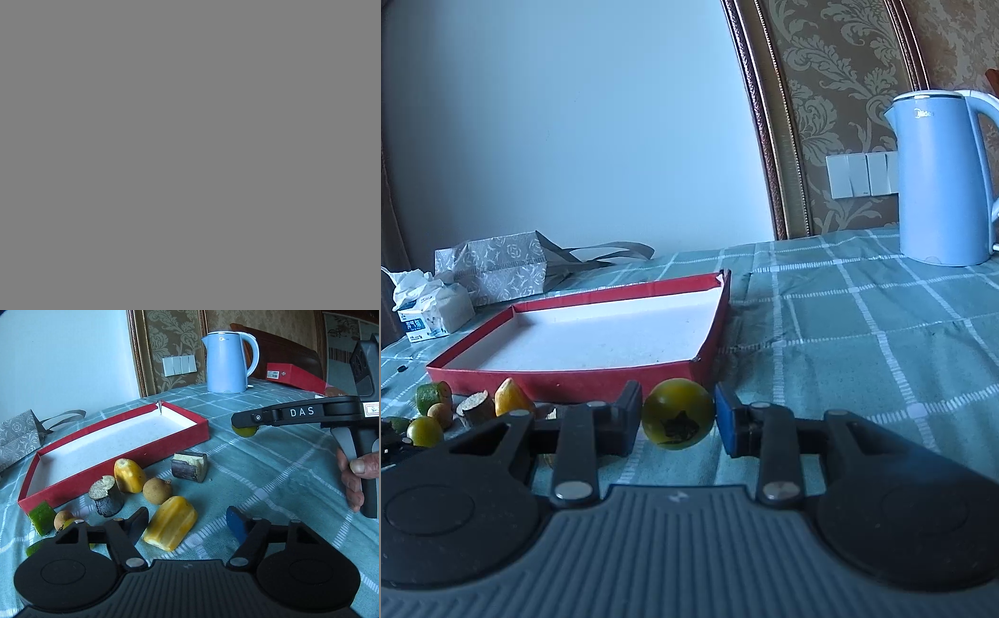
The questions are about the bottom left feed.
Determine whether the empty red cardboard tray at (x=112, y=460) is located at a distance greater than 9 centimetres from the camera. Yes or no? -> yes
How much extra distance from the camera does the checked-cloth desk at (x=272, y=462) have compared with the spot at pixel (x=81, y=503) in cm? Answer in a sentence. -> I'd say 3.2 centimetres.
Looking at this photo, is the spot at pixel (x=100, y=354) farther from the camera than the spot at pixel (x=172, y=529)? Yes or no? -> yes
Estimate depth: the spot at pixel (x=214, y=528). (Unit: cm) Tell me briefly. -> About 15.6 centimetres.
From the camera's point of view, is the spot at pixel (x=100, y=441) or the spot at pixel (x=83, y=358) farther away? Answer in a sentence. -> My answer is the spot at pixel (x=83, y=358).
